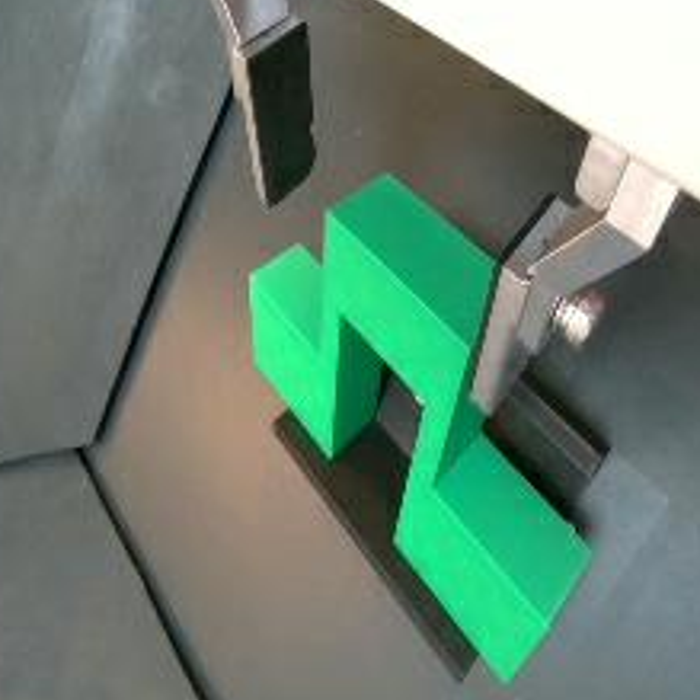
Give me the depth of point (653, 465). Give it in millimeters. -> 194mm, roughly.
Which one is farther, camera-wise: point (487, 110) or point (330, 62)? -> Point (330, 62), I'd say.
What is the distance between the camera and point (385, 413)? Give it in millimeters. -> That's 248mm.
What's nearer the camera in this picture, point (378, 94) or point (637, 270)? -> The nearer one is point (637, 270).
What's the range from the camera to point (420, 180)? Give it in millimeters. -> About 254mm from the camera.
